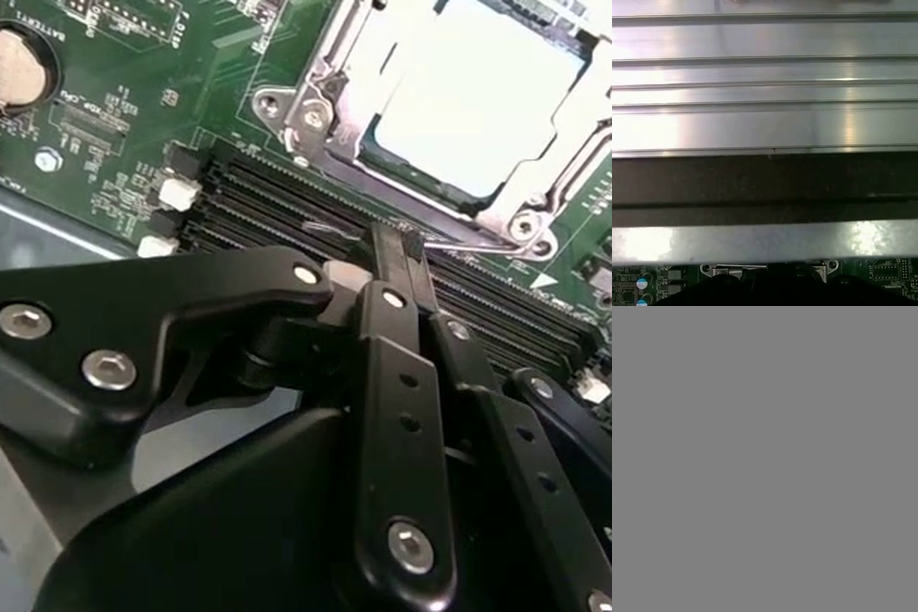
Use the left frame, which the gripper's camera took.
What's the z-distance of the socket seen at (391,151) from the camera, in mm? Its depth is about 162 mm.
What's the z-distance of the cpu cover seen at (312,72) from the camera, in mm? Its depth is about 153 mm.
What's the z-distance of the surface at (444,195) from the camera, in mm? Its depth is about 172 mm.
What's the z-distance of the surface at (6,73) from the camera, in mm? Its depth is about 161 mm.
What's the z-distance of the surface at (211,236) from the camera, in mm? Its depth is about 185 mm.
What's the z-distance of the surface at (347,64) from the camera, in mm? Its depth is about 150 mm.
